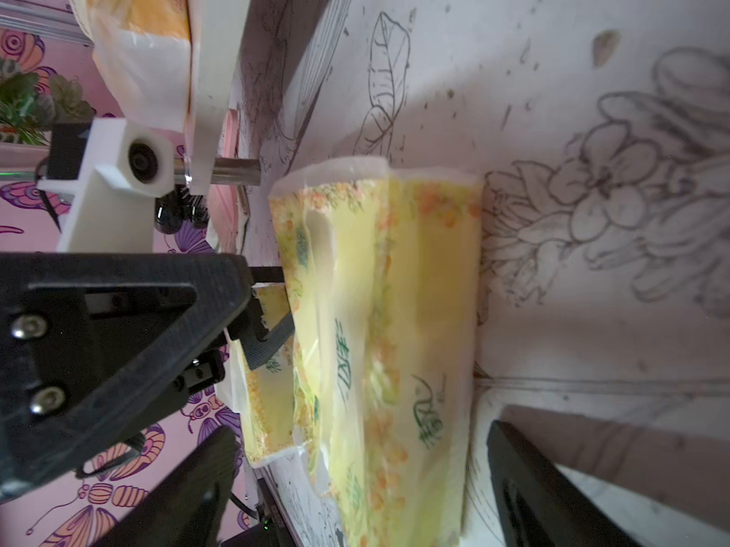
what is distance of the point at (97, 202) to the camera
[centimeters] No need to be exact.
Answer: roughly 14 centimeters
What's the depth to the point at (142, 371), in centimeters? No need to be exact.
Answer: roughly 9 centimeters
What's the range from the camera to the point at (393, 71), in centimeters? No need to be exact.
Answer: roughly 13 centimeters
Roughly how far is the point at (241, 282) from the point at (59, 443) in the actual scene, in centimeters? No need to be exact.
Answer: roughly 6 centimeters
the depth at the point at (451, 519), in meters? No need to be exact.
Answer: roughly 0.11 meters
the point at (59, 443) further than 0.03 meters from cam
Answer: yep
